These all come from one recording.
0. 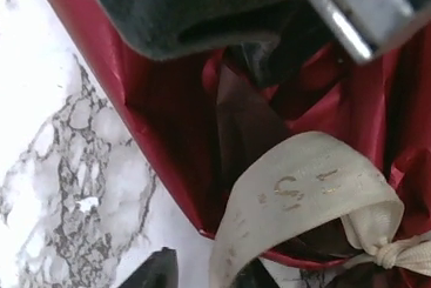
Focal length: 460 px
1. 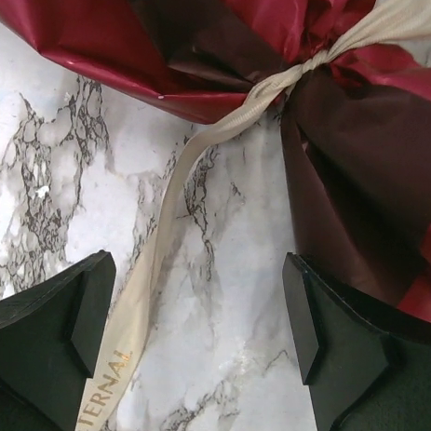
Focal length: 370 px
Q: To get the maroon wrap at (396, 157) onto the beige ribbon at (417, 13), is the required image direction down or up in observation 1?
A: up
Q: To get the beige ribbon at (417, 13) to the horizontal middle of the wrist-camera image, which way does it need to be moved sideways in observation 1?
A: left
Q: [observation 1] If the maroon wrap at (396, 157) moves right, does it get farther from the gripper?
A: yes
